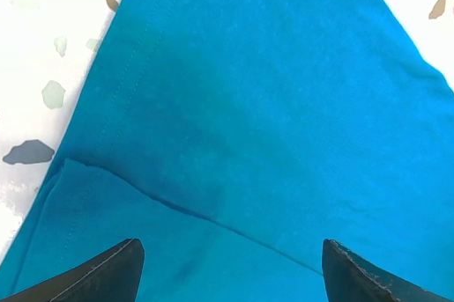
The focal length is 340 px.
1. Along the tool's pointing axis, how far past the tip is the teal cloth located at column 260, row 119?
8.4 cm
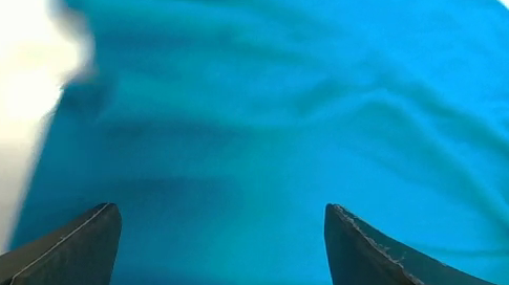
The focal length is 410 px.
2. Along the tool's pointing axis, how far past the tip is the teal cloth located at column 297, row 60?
8.3 cm
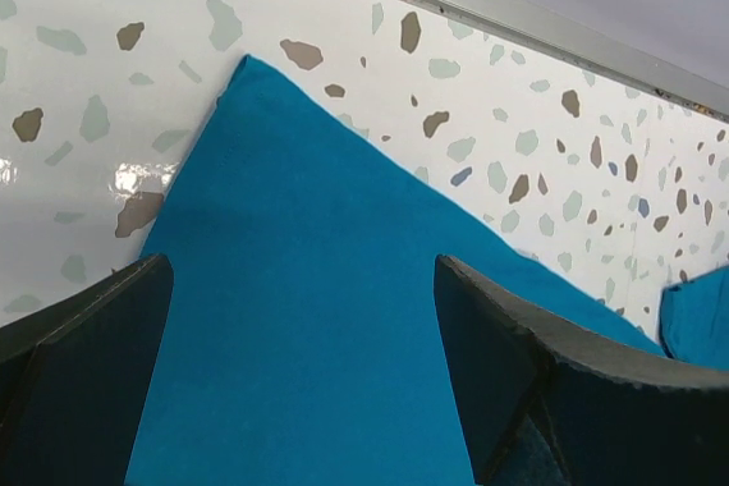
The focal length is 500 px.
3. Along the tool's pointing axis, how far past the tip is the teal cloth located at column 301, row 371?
0.8 cm
